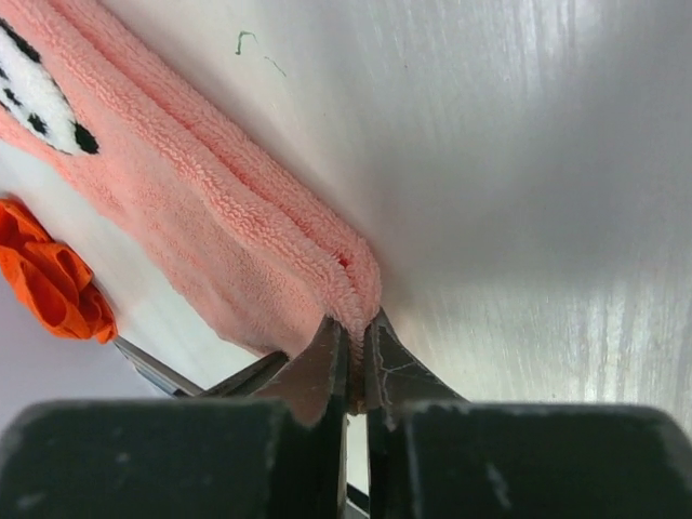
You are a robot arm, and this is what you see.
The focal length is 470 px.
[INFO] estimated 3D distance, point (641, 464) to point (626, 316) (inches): 3.0
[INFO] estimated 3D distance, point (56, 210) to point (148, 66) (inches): 12.2
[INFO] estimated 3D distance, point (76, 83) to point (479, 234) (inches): 5.4
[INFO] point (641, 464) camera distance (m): 0.031
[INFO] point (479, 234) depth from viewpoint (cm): 10.9
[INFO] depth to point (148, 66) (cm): 14.5
